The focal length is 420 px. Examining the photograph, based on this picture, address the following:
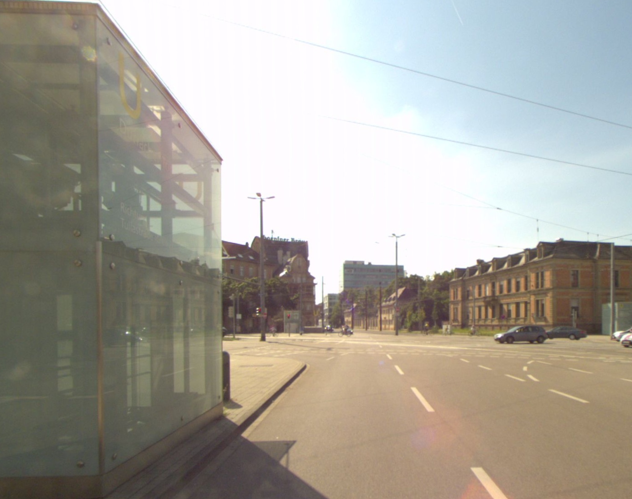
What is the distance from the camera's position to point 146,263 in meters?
4.57

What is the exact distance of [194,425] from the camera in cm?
550

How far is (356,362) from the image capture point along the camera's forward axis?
17995 mm

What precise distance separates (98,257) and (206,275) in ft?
8.59

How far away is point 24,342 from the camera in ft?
11.8

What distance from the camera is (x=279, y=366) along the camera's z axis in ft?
53.7

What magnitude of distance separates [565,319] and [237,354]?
50.1 metres

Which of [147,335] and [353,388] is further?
[353,388]

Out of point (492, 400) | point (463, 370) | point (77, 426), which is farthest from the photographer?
point (463, 370)

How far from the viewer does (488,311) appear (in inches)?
2978

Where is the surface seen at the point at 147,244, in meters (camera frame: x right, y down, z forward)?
(-1.72, -0.01, 4.68)

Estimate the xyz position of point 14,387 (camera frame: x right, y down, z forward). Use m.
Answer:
(-2.43, 1.15, 3.55)

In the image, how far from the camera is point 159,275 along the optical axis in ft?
16.1

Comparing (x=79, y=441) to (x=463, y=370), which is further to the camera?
(x=463, y=370)

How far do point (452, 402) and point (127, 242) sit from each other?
6702mm

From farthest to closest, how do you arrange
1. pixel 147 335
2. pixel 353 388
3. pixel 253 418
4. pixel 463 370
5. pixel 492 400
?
pixel 463 370
pixel 353 388
pixel 492 400
pixel 253 418
pixel 147 335

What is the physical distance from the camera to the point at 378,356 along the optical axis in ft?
69.6

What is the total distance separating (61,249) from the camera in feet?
12.1

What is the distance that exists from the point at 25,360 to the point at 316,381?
9.53 meters

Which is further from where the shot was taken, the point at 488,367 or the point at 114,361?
the point at 488,367

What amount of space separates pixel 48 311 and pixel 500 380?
11063 mm

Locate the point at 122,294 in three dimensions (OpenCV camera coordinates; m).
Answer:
(-1.76, 0.46, 4.09)

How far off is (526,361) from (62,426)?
18082mm
